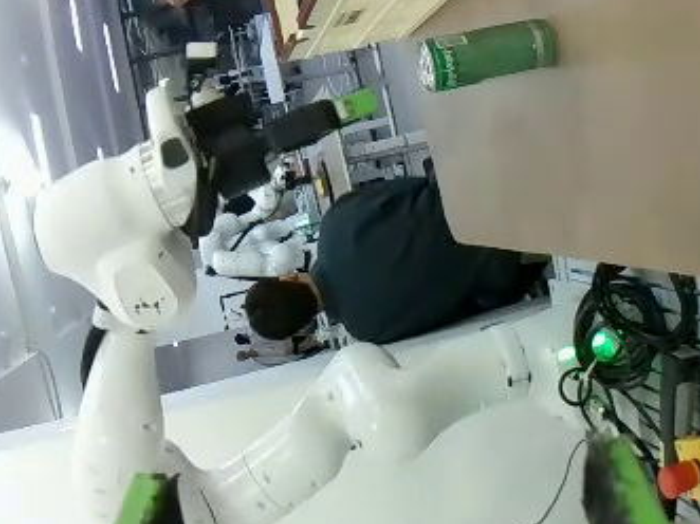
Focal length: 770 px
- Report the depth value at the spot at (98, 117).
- 595.0 centimeters
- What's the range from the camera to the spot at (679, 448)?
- 79.5 centimeters
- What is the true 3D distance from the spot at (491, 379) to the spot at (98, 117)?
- 558.7 centimeters
